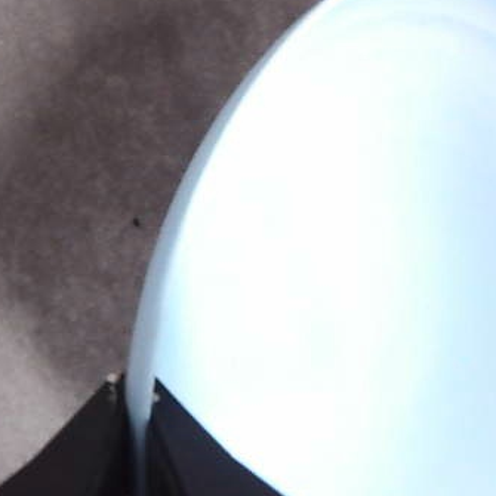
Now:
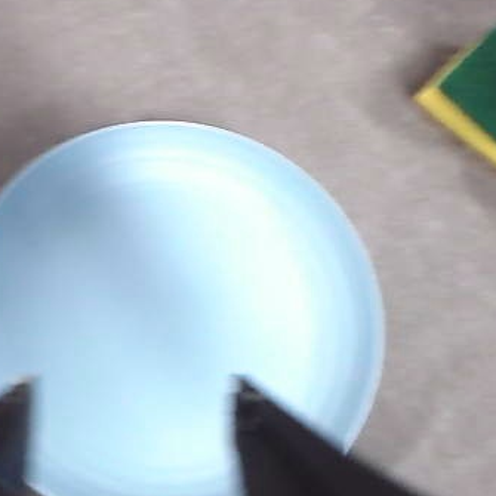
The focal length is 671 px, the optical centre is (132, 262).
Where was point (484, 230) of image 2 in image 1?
out of view
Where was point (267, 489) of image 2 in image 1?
on the gripper
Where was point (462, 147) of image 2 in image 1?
out of view
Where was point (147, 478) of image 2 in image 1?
hidden
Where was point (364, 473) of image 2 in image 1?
on the gripper
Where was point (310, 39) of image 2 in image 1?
out of view
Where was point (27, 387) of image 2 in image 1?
on the gripper
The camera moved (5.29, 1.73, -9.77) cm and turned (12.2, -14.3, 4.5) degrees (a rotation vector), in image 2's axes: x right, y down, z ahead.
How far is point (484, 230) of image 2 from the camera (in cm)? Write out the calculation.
In image 1: out of view, so can't triangulate
Estimated depth ≈ 35.5 cm
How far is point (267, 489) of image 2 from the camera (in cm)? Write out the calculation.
In image 1: it moves with the camera, so can't triangulate
Estimated depth ≈ 10.7 cm
